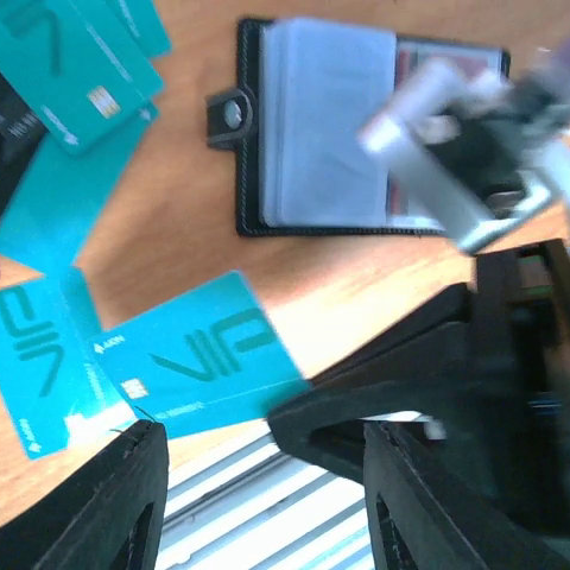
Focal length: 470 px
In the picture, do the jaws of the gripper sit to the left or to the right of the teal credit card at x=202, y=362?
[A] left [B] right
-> B
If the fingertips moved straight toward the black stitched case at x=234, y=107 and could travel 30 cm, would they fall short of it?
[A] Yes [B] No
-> B
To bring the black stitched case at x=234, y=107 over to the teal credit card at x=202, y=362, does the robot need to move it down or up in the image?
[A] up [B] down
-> B
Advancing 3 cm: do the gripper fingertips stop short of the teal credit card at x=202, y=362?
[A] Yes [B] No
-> A
